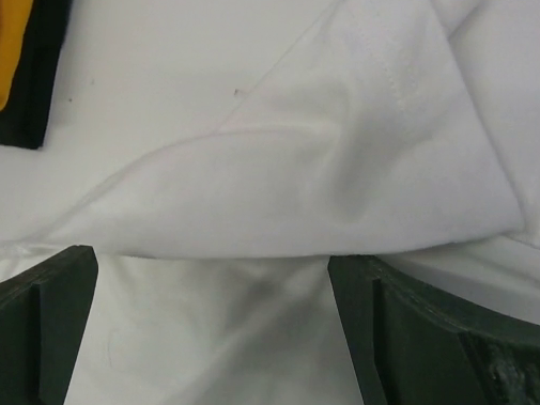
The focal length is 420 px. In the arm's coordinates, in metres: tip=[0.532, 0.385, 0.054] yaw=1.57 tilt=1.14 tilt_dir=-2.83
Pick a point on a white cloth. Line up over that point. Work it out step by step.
White cloth: pixel (358, 150)
Spot straight below the gripper: (244, 257)
Gap right in the image ~ 0.048 m
Gap up in the image ~ 0.035 m
Image right, in the arm's axes = (cos(yaw), sin(yaw)) = (cos(1.57), sin(1.57)) = (0.001, 1.000)
Image up, in the arm's axes = (-sin(yaw), cos(yaw)) = (-1.000, 0.001)
Move = gap right * image right + gap up * image up = 0.048 * (0.001, 1.000) + 0.035 * (-1.000, 0.001) = (-0.035, 0.048) m
Target = tip + move = (0.532, 0.385) + (-0.035, 0.048) = (0.497, 0.433) m
Distance to move = sqrt((-0.035)**2 + 0.048**2) = 0.059 m
Lined up before the move (within 0.02 m)? 0.059 >= 0.02, so no
